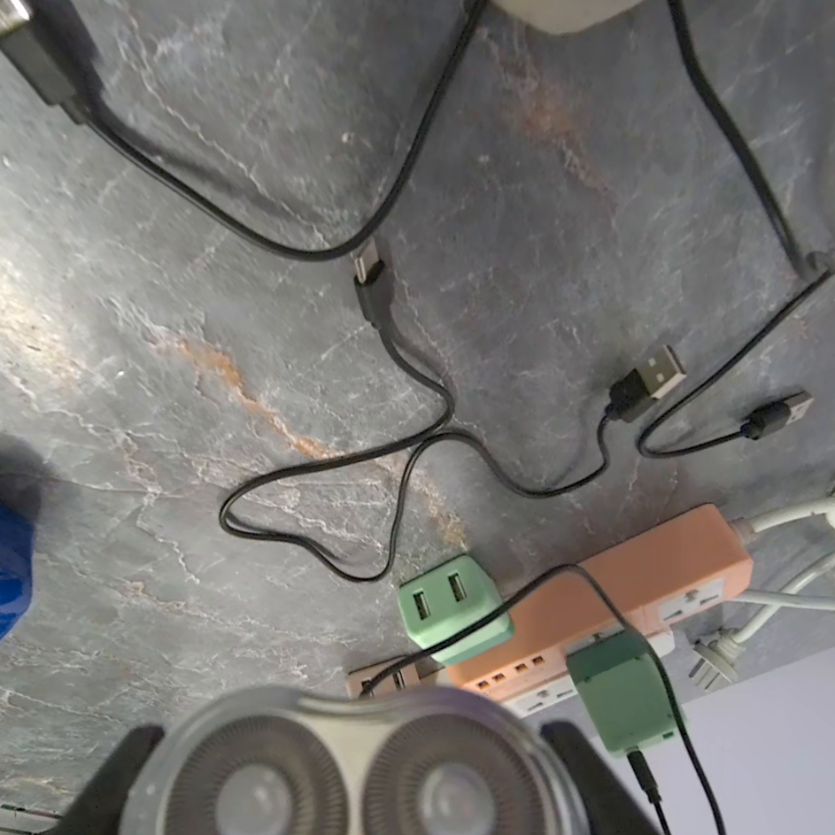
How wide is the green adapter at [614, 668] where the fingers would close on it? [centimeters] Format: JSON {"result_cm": 4}
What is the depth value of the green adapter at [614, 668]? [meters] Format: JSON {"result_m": 0.30}
